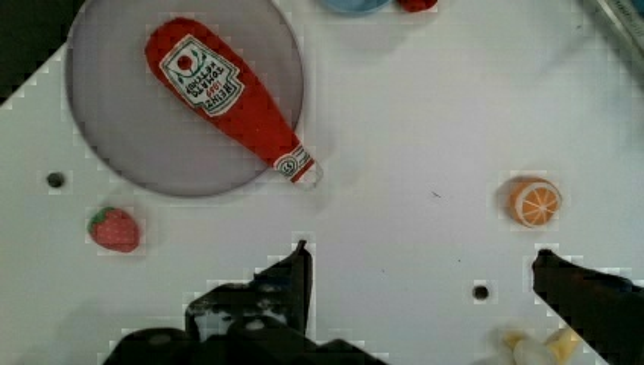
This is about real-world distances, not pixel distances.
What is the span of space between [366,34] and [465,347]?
0.353 metres

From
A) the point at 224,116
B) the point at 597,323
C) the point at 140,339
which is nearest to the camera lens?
the point at 140,339

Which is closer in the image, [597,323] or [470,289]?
[597,323]

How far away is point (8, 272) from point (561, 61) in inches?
25.56

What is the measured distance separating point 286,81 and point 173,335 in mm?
425

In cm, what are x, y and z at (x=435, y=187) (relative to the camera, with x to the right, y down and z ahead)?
(11.5, 1.1, 50.9)

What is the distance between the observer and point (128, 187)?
20.04 inches

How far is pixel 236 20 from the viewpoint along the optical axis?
1.575 feet

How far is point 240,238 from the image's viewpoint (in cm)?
50.3

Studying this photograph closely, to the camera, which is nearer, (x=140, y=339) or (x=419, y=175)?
(x=140, y=339)

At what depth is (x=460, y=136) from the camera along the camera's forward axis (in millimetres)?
517

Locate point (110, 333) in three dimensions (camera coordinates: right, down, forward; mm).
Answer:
(-233, 165, 497)

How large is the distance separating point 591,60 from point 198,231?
473 mm

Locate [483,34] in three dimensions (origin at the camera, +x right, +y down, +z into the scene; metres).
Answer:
(0.172, -0.161, 0.524)

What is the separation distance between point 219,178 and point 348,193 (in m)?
0.141

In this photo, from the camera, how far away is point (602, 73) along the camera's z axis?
519mm

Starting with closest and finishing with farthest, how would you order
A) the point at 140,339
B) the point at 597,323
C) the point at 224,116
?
the point at 140,339 → the point at 597,323 → the point at 224,116

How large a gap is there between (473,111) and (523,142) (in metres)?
0.064

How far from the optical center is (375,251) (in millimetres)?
504

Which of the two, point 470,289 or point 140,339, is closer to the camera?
point 140,339

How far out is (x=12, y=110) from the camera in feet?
1.693

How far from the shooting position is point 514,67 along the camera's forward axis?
0.523 meters

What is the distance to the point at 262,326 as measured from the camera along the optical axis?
0.326ft
